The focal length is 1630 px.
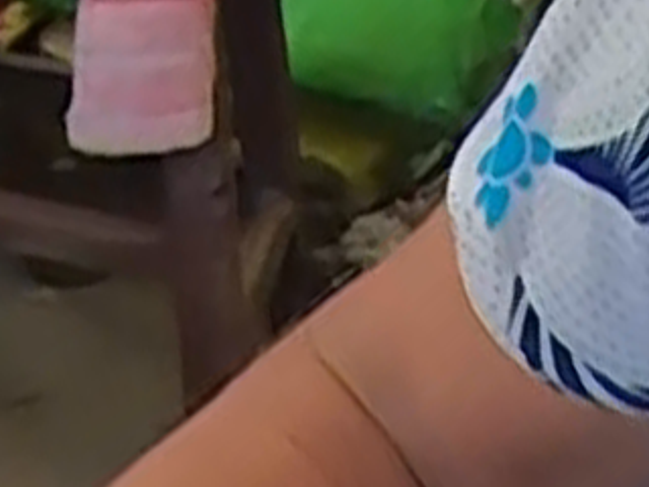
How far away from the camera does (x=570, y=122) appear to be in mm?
305

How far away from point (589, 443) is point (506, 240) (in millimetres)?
54

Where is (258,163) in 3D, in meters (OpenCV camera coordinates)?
(-0.041, -0.050, 1.018)

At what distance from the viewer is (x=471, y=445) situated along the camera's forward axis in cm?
34.5

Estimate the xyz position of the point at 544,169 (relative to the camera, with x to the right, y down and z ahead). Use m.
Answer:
(0.041, -0.014, 0.311)

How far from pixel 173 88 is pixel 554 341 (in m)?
0.519

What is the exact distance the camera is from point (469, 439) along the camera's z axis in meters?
0.344

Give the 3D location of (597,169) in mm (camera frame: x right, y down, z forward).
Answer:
(49, -13, 298)

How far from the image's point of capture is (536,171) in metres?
0.313

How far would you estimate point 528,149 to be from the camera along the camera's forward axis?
31.5 cm

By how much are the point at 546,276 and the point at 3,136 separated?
988mm

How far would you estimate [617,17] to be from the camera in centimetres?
30.0

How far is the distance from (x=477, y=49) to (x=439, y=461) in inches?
33.17

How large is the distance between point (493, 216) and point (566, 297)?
0.023m

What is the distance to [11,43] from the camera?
1206mm

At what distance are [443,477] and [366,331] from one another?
38 mm

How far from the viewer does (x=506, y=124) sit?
32.0cm

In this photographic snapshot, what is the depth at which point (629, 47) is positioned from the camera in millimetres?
295
